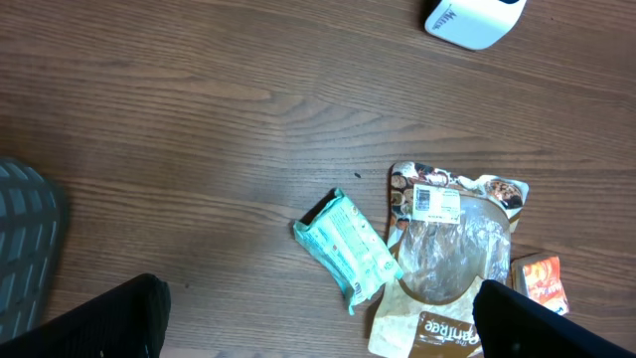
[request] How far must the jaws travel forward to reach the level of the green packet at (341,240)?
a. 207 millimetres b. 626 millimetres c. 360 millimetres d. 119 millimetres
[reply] a
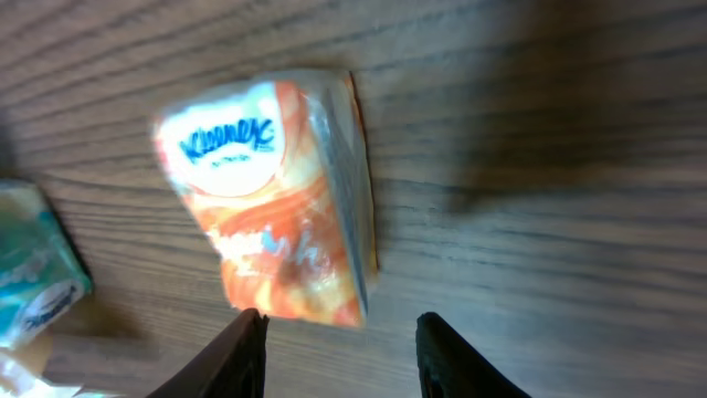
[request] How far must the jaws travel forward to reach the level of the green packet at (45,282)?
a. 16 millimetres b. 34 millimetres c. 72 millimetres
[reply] c
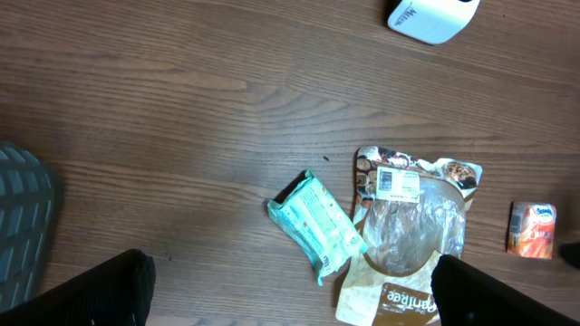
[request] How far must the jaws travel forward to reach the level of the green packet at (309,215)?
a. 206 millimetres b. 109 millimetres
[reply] a
